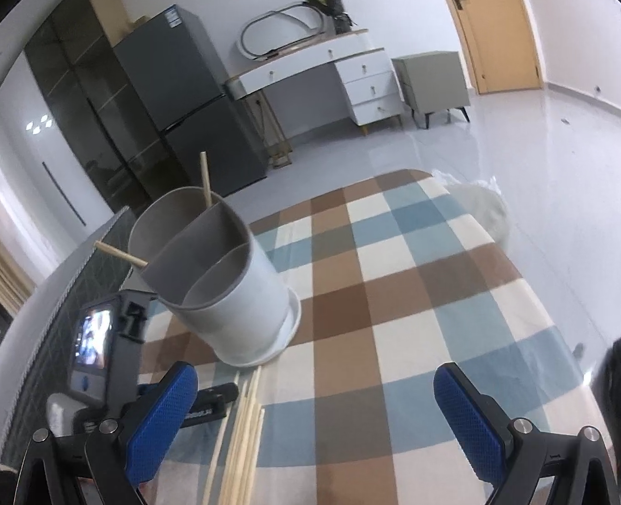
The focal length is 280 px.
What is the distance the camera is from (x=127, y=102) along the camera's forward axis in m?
1.45

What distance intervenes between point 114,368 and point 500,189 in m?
1.15

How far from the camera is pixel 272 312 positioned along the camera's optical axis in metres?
0.26

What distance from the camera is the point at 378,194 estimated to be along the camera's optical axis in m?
0.45

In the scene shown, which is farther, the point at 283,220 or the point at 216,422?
the point at 283,220

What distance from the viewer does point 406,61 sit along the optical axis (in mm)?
1273

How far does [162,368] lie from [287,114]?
84.83 inches

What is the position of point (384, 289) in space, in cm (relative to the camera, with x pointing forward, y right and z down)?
(29.4, 7.9, 3.8)

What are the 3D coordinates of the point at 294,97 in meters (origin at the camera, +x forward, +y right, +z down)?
(1.998, -0.131, -1.223)

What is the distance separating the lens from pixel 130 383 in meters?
0.15

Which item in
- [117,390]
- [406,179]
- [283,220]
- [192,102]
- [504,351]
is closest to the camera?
[117,390]

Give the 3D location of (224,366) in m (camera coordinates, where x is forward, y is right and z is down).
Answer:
(0.296, -0.100, 0.128)

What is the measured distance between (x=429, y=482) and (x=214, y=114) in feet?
6.07

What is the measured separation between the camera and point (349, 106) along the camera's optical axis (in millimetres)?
1718

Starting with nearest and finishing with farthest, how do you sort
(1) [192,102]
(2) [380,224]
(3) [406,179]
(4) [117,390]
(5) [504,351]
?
(4) [117,390] < (5) [504,351] < (2) [380,224] < (3) [406,179] < (1) [192,102]

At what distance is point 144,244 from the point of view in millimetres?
248

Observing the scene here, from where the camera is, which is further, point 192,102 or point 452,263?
point 192,102

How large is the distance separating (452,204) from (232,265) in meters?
0.30

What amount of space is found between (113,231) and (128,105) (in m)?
1.18

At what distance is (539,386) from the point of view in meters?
0.15

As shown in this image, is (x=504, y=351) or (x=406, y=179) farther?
(x=406, y=179)

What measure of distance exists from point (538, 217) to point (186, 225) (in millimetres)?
960

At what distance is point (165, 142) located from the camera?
1.65m
